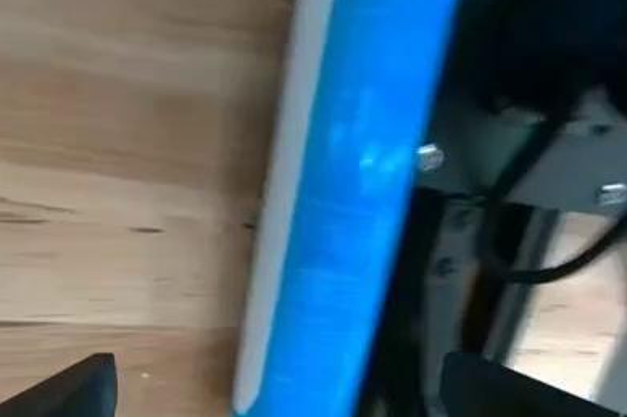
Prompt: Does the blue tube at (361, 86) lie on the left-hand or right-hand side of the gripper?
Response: Right.

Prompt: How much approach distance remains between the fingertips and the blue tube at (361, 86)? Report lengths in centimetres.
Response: ~6.7 cm.

